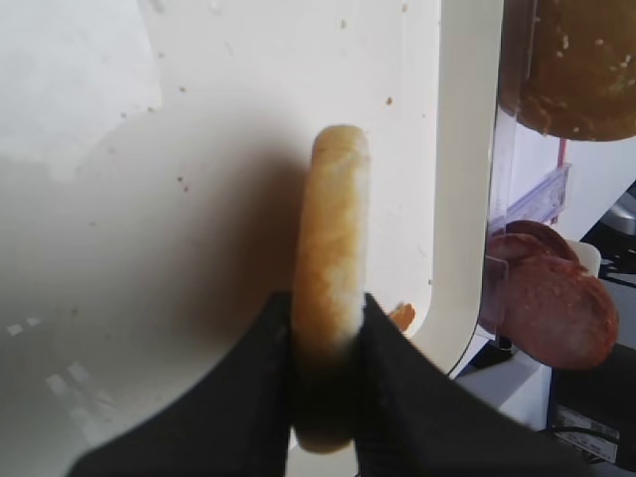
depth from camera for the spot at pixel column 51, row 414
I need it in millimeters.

124 millimeters

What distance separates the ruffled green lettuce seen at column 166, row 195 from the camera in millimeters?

not in this picture

